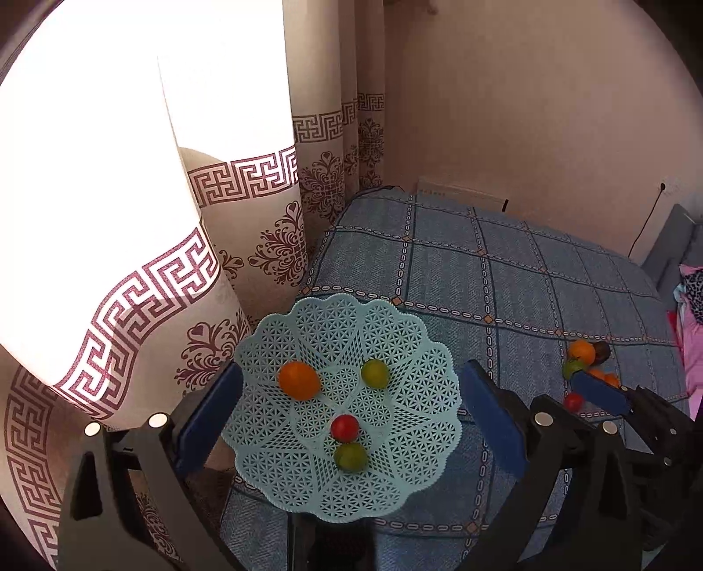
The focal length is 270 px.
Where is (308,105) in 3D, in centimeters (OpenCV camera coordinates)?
(-6.3, -28.9, 35.4)

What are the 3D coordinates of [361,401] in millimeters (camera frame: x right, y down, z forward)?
(13, 115, 258)

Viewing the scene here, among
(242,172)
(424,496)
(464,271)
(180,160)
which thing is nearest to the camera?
(180,160)

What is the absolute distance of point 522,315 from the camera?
32.5cm

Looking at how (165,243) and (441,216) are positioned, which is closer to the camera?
(165,243)

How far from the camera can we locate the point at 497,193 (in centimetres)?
100.4

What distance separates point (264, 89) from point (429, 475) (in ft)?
1.239

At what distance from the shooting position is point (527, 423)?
0.207ft

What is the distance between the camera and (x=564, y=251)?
0.425m

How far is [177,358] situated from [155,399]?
41 millimetres

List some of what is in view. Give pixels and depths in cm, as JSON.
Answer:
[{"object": "small red tomato", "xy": [344, 427], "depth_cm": 22.0}, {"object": "green fruit", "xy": [350, 457], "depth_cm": 20.1}, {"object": "curtain", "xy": [263, 185], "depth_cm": 27.1}, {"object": "pale-green lattice bowl", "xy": [408, 333], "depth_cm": 27.0}]

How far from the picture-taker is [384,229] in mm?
440

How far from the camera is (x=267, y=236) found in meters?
0.324

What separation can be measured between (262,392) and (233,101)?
0.291 meters

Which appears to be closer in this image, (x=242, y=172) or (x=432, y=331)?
(x=242, y=172)

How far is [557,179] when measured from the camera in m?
0.839

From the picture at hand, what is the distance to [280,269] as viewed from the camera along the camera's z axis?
36.6 cm

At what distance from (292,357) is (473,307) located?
9.48 inches
